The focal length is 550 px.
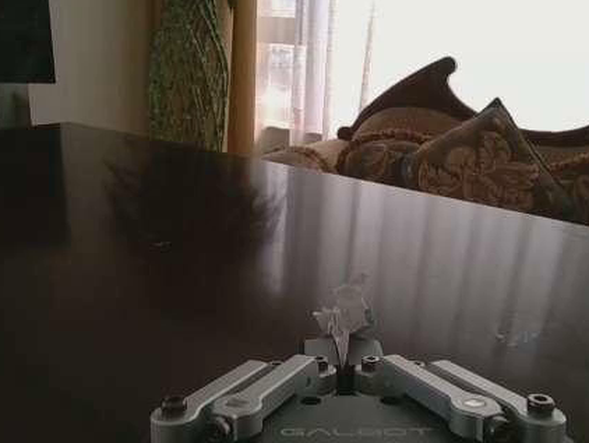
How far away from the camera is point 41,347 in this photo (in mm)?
252

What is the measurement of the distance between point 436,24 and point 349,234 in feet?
6.676

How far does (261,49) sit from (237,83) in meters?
0.203

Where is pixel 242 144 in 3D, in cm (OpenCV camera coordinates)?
(-25.7, -38.0, 271.3)

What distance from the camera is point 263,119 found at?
276.7cm

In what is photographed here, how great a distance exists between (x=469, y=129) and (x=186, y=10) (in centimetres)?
111.5

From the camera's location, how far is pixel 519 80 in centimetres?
207.2

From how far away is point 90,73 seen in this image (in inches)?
101.38

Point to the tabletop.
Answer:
(78, 246)

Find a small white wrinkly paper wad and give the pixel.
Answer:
(346,305)

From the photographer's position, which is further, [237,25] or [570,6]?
[237,25]

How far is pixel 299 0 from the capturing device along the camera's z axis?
249.3 cm

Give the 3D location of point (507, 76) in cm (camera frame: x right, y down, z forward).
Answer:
(82.9, -56.6, 209.2)

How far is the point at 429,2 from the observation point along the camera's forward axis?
2.179 metres

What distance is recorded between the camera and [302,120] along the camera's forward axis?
265.3cm

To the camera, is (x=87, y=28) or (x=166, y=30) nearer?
(x=166, y=30)

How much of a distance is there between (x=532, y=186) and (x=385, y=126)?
0.580m

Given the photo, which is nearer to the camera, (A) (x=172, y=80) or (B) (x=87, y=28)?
(A) (x=172, y=80)

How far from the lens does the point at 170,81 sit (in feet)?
6.571
